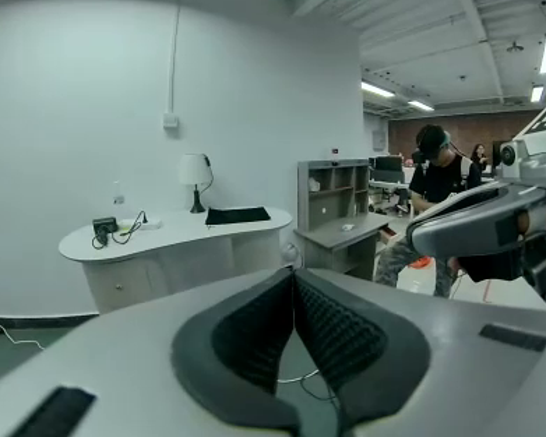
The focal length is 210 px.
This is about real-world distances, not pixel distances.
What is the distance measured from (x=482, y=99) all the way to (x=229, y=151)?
6.037 m

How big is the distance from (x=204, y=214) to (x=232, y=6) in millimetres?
1547

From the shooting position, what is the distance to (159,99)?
1.087 meters

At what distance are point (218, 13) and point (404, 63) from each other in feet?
9.937

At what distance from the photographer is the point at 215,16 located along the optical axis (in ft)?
3.425

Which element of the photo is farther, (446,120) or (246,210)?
(446,120)

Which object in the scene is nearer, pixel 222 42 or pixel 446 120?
pixel 222 42

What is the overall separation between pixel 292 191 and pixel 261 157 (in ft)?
1.363

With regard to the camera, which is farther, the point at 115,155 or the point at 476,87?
the point at 476,87

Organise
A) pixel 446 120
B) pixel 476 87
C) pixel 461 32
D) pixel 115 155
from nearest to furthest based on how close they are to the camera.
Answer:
pixel 115 155 → pixel 461 32 → pixel 476 87 → pixel 446 120

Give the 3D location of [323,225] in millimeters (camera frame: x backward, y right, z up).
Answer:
(-1938, 463, -73)

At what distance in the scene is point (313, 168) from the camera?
1666 mm

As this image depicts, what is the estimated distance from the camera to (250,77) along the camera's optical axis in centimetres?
131.7

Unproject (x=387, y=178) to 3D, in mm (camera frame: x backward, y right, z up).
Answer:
(-3754, 2266, 734)

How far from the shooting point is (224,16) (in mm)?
1069

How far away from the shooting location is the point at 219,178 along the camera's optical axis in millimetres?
1422

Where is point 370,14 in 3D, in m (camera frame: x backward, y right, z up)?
(-1.395, 1.014, 2.083)

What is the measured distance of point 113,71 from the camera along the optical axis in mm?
898

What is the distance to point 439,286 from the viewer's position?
1.243 metres

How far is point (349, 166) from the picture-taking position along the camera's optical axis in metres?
1.905

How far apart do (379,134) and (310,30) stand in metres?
3.524

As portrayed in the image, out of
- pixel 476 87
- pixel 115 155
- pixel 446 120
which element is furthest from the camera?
pixel 446 120

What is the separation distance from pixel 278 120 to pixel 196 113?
0.639 m
